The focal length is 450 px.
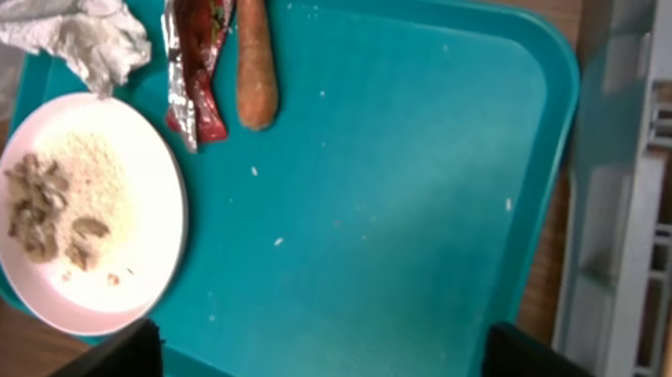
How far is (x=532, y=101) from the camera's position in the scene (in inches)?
10.74

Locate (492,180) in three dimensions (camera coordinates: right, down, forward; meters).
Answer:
(0.096, -0.005, 0.279)

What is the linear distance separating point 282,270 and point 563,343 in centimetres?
17.6

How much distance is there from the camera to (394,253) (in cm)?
29.5

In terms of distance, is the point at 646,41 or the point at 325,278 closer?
the point at 646,41

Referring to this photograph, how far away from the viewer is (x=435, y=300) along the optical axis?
0.289 meters

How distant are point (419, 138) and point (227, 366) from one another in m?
0.215

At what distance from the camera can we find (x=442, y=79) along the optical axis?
28.6 centimetres

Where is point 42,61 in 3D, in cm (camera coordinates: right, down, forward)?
(-24.9, -10.8, 36.6)

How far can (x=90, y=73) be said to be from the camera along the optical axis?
0.308m

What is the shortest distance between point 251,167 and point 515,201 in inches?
7.01

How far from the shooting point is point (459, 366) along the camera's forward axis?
0.285 metres

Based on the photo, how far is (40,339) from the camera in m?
0.379

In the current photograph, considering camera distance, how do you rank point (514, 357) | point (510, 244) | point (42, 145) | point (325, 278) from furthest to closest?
point (42, 145) > point (325, 278) > point (510, 244) > point (514, 357)

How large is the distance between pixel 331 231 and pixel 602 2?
20.5cm

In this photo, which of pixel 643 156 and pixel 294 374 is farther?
pixel 294 374

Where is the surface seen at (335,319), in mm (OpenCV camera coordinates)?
(-1, 89, 306)

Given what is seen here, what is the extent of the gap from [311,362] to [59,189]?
0.236m

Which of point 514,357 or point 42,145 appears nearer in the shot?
point 514,357

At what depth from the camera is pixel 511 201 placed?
0.907 ft

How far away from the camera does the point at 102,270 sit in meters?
0.351

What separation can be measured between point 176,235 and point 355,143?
0.477 feet

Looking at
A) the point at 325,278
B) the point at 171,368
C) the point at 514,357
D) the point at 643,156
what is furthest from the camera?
the point at 171,368
